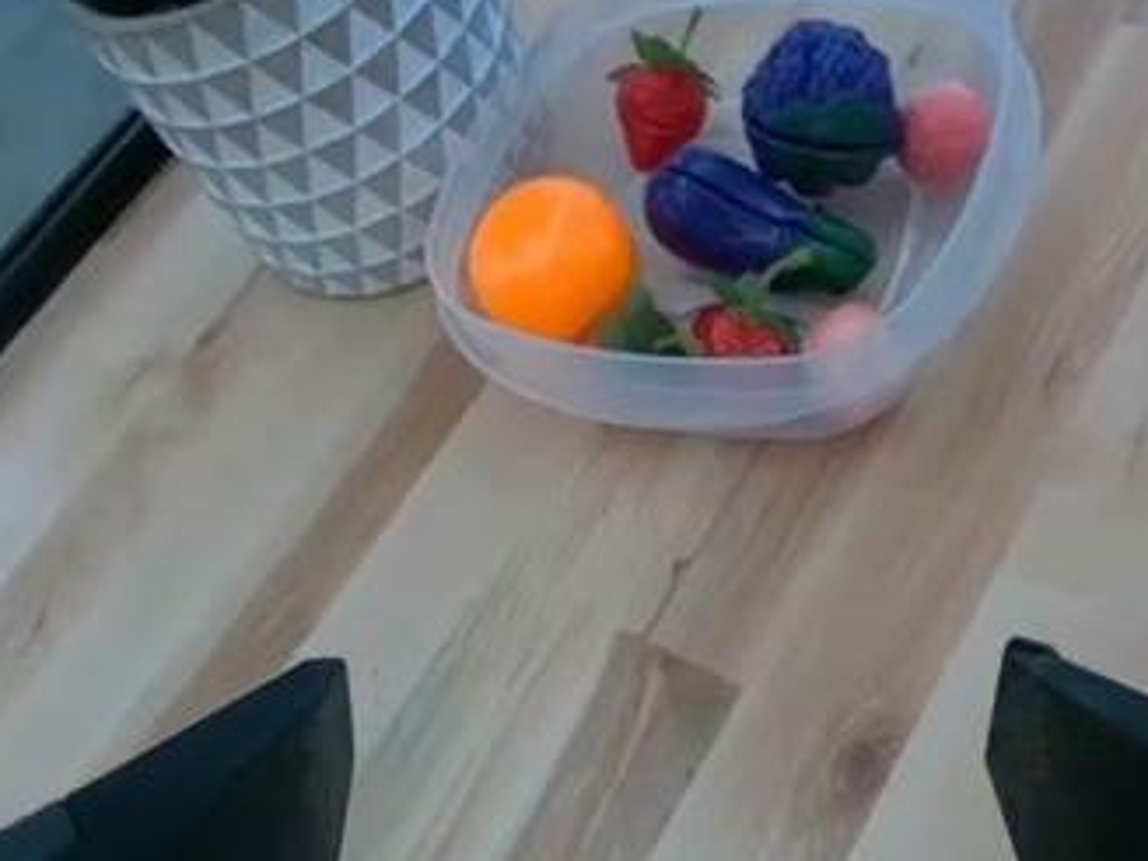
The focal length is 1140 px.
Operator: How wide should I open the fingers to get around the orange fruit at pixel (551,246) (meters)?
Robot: 0.050
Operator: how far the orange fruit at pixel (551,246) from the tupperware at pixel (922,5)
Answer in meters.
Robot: 0.138
